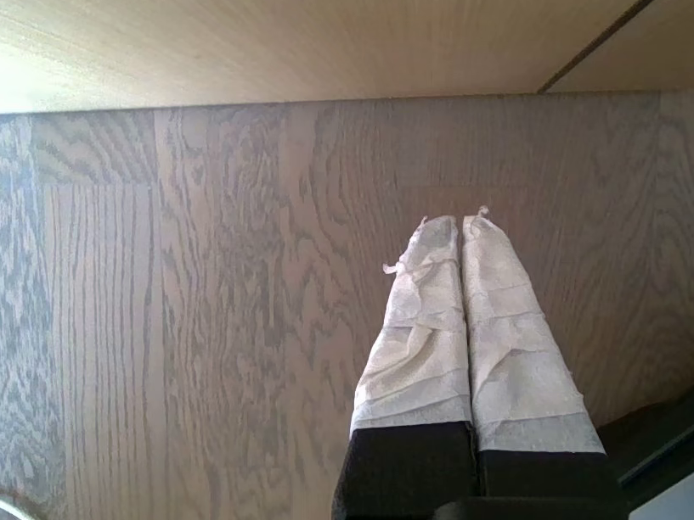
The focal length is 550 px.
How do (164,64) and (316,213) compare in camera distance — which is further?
(316,213)

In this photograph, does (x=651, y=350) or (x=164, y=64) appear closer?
(x=164, y=64)

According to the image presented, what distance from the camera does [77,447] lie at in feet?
2.100

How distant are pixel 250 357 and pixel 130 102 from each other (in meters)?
0.276

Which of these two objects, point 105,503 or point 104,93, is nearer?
point 104,93

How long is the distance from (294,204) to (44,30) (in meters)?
0.291

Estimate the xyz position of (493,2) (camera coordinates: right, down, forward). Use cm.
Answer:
(7.2, -12.7, 26.6)

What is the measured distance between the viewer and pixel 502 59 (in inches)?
14.93

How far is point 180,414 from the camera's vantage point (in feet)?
2.025

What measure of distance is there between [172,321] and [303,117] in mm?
254

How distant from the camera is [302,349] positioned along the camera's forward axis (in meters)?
0.589

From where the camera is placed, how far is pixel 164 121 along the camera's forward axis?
0.578m

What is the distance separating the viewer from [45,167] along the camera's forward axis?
1.977ft

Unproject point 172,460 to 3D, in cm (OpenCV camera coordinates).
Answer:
(-19.0, 22.1, 62.6)

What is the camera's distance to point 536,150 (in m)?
0.534

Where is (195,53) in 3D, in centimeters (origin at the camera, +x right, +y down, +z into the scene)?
(-9.3, -12.9, 35.7)

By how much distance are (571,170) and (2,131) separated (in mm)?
582

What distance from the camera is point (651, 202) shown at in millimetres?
526

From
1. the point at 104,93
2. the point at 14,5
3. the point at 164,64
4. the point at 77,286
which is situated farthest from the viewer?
the point at 77,286

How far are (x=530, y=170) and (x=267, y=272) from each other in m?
0.287

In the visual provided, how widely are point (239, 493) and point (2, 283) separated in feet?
1.120

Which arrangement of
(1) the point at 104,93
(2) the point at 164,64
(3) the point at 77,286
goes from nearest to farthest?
1. (2) the point at 164,64
2. (1) the point at 104,93
3. (3) the point at 77,286

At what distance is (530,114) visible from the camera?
0.530 metres
